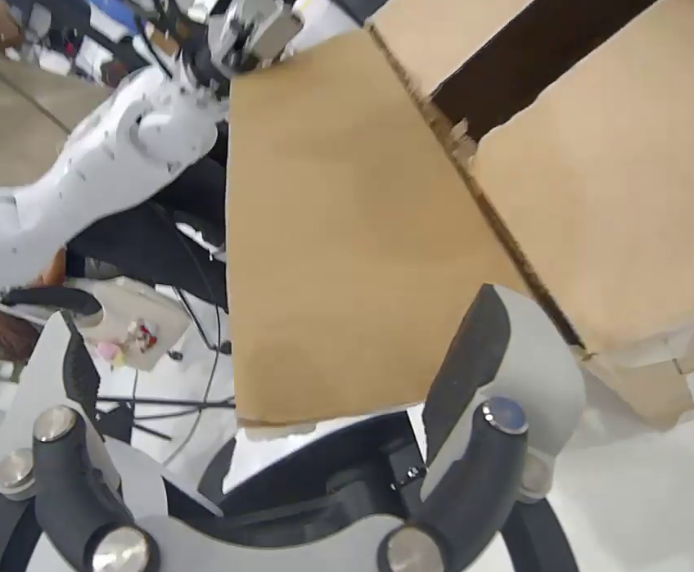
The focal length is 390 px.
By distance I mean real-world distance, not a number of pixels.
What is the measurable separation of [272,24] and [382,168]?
17.3cm

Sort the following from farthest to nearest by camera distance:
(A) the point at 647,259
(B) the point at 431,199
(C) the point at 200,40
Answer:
(C) the point at 200,40
(B) the point at 431,199
(A) the point at 647,259

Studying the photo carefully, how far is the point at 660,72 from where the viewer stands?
15.9cm

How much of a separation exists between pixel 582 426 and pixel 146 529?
0.295 metres

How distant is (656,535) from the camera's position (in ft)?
0.784

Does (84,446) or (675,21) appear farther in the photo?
(675,21)

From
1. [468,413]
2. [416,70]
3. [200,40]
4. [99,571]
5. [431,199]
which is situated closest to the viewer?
[99,571]

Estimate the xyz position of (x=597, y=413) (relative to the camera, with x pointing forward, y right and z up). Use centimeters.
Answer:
(28.0, 16.0, -8.4)

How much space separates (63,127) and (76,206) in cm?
32.6

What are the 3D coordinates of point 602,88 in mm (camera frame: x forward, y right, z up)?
(171, 106, 81)

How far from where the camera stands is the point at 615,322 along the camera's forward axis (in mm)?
151

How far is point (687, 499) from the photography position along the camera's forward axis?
236 millimetres

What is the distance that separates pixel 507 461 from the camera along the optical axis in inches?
2.86

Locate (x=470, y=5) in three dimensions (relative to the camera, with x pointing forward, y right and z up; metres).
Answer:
(0.255, 0.080, 0.179)

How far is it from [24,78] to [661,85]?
0.911 metres

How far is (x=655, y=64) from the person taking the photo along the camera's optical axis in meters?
0.161

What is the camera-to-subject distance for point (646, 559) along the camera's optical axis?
0.238m

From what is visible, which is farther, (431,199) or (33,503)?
(431,199)

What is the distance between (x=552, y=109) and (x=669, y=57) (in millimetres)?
44

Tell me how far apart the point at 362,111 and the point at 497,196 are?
11.1 cm

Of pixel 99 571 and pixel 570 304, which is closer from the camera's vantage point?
pixel 99 571

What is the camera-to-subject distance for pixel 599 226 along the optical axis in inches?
6.33

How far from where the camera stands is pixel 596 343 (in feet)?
0.504
